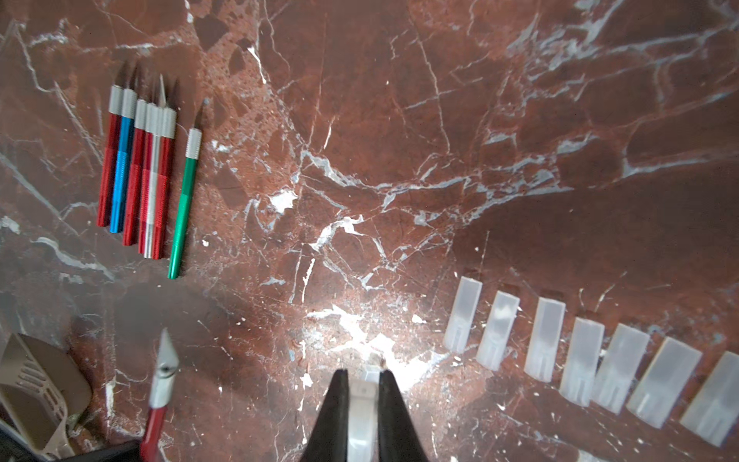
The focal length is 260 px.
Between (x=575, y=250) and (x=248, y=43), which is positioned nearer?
(x=575, y=250)

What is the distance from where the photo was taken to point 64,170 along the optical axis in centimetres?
25.0

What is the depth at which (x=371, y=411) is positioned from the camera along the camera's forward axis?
7.8 cm

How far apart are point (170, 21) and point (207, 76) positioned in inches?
2.10

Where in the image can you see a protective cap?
[362,415]

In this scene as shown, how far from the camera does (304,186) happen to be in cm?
18.1

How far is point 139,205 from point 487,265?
27.8 cm

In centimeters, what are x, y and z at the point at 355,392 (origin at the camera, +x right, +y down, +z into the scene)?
(-0.1, 4.7, 8.2)

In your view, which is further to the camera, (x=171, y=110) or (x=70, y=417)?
(x=70, y=417)

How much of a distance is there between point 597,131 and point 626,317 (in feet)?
0.302

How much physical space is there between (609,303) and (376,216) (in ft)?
0.439

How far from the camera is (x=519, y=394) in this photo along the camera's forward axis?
153 millimetres

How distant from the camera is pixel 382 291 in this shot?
171mm

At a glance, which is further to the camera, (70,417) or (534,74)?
(70,417)

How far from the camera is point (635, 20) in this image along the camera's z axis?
12.5 cm

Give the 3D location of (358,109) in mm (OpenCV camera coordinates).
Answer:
(-1, -73, 166)

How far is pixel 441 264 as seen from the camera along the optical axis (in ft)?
0.524

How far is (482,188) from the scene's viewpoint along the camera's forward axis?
0.150 meters
